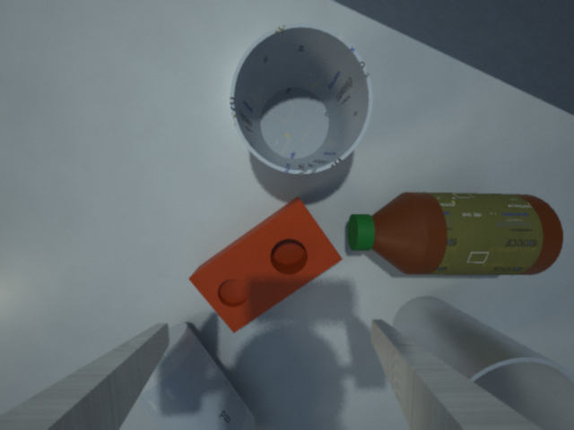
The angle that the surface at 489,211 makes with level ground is 42 degrees.
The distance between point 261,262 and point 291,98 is 14.3 centimetres.
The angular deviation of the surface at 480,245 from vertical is 89 degrees.
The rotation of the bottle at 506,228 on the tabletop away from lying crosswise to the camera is 1 degree.
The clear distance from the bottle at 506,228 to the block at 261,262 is 1.0 centimetres.
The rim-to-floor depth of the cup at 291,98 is 7.1 centimetres.
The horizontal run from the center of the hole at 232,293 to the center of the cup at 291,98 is 15.4 centimetres.
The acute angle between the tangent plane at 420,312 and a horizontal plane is 82 degrees.
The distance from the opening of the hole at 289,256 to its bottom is 2.5 centimetres.
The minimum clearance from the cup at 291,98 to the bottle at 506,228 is 4.8 centimetres.
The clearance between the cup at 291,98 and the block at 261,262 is 2.4 centimetres.
